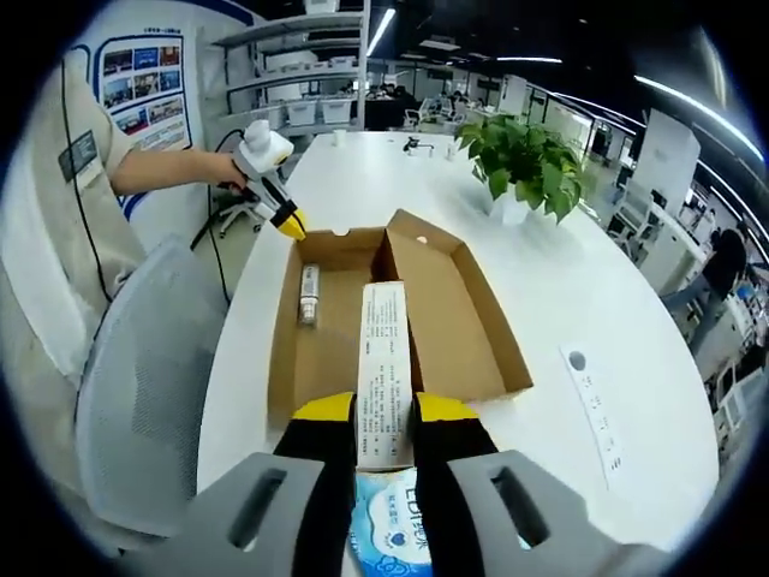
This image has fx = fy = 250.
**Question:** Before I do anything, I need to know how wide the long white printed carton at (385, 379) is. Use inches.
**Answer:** ~1.0 in.

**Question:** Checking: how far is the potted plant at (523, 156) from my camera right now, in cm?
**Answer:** ~46.8 cm.

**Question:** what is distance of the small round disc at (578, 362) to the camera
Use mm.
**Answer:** ~330 mm.

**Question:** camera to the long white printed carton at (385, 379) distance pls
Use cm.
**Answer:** ~11.9 cm.

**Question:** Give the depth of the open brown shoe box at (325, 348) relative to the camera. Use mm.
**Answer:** ~347 mm.

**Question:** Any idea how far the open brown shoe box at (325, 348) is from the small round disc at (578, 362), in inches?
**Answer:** ~16.7 in.

